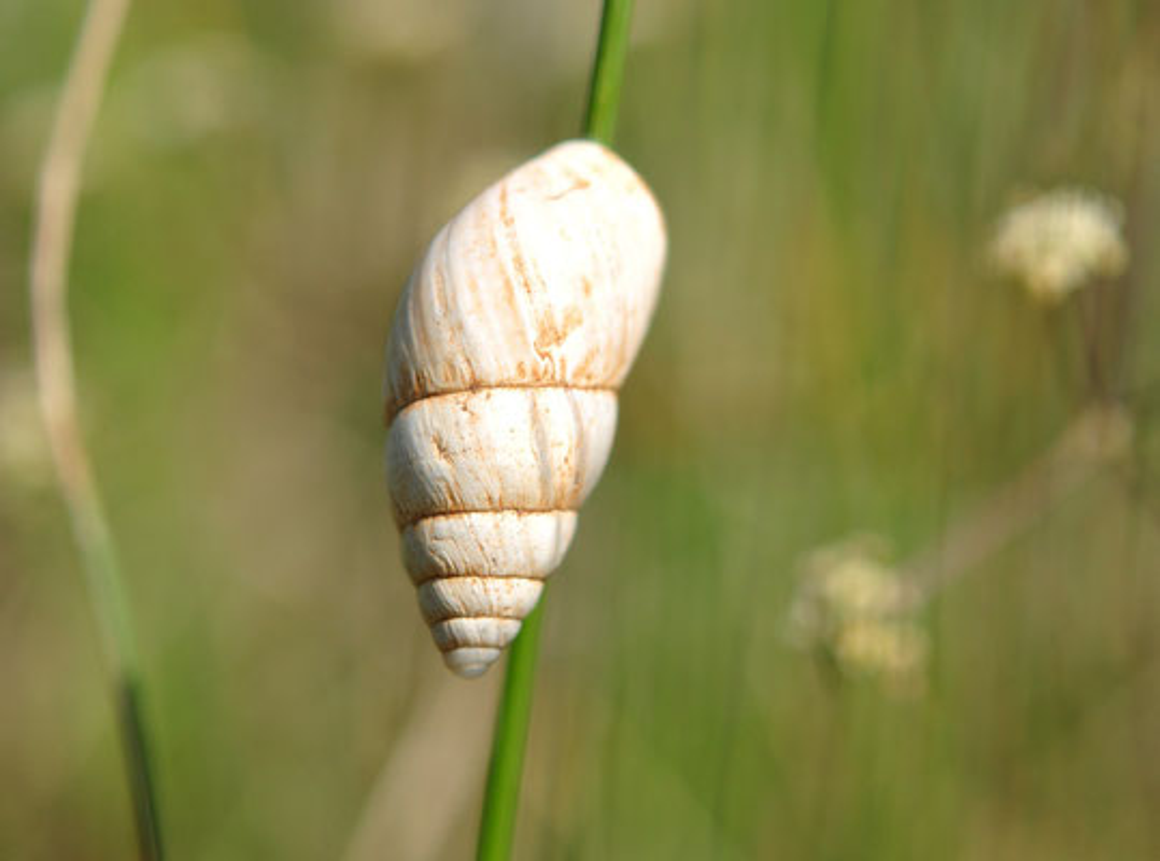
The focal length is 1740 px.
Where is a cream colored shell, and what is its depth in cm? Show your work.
Pixel: (515, 386)
Edges: (446, 661), (580, 140)
Size in pixels = √((580 − 446)² + (661 − 140)²) = 538 px
Real size ≈ 2.2 cm
Distance from the camera = focal length × real size ÷ size in pixels = 1740 × 2.2 ÷ 538 = 7.1 cm
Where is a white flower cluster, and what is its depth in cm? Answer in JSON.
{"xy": [859, 614], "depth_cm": 9.6}
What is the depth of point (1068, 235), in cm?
9.2
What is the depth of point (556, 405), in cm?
7.1
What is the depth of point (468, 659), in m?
0.072
